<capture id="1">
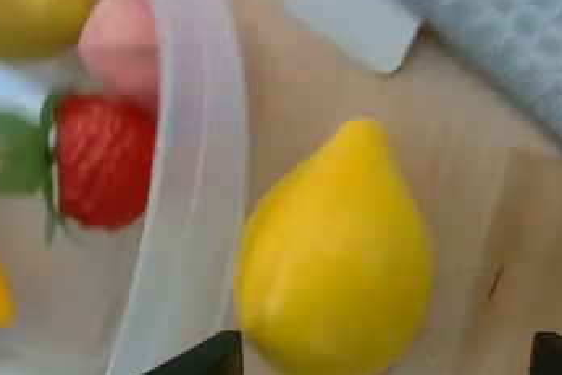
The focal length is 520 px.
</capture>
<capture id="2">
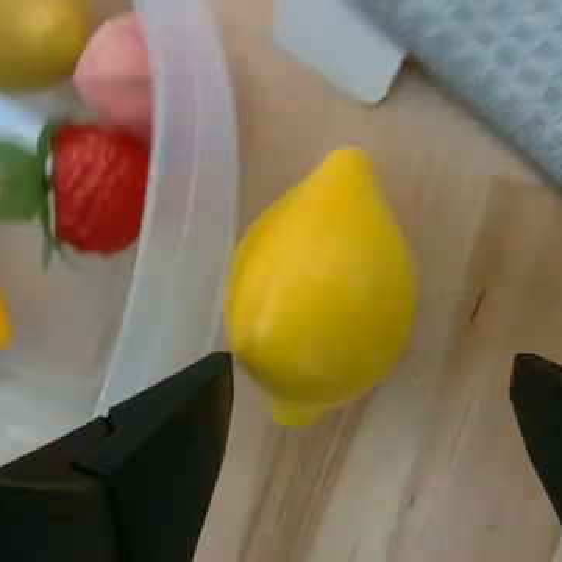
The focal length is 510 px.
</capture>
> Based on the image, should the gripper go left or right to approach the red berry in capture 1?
left
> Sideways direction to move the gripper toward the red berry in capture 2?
left
